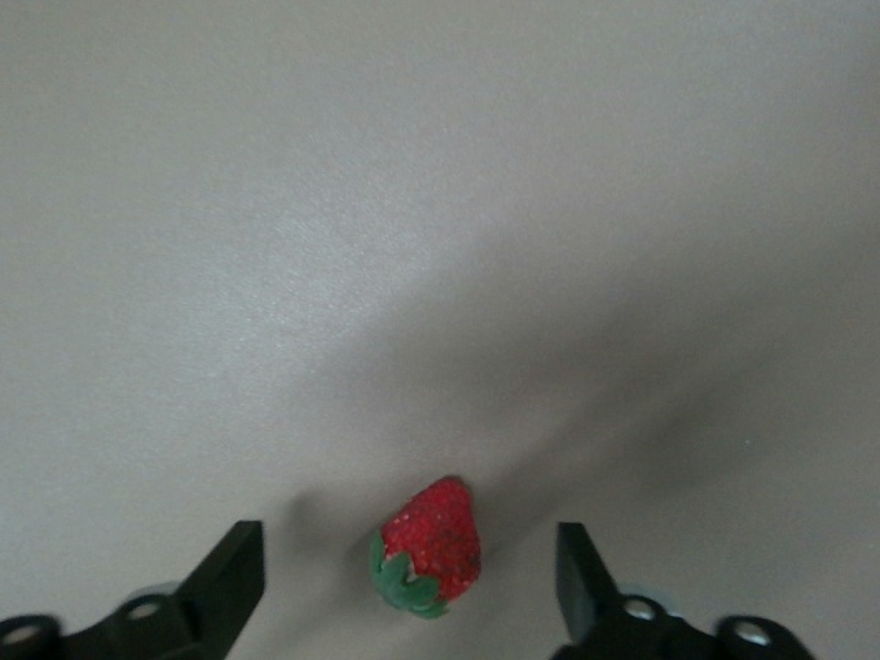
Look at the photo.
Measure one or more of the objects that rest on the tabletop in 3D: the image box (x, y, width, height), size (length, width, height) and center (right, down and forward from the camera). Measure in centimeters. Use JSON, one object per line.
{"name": "red strawberry", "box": [371, 476, 109, 143], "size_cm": [3.4, 2.8, 2.4], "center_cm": [-0.2, 6.4, 15.8]}

